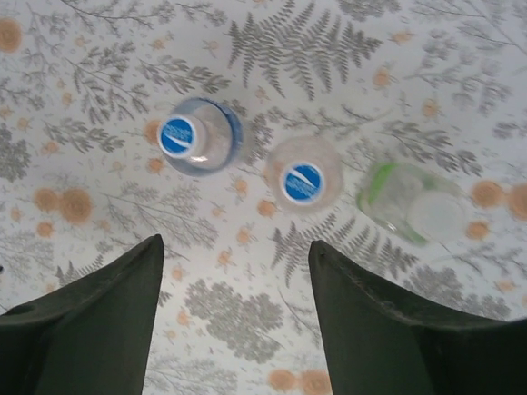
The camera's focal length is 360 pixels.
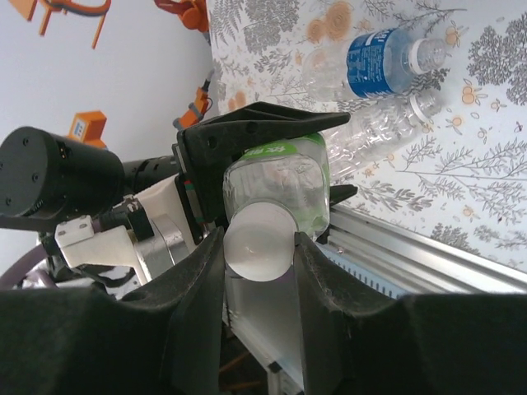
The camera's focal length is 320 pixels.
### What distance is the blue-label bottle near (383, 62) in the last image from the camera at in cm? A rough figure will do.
Around 31 cm.

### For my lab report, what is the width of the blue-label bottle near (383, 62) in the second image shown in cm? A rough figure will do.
About 6 cm across.

